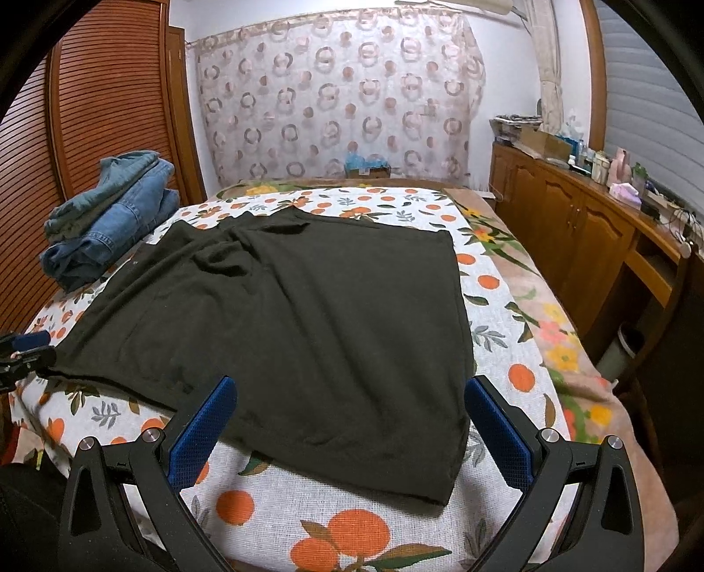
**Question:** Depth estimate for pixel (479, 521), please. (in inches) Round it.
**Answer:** around 3 in

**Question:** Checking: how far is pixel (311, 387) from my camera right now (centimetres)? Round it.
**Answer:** around 16 cm

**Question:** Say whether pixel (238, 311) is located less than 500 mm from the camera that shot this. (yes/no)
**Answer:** yes

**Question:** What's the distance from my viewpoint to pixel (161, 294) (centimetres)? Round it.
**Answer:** around 24 cm

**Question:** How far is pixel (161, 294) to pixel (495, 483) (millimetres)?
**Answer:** around 313 mm

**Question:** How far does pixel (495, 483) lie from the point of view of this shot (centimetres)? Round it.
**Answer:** around 10 cm

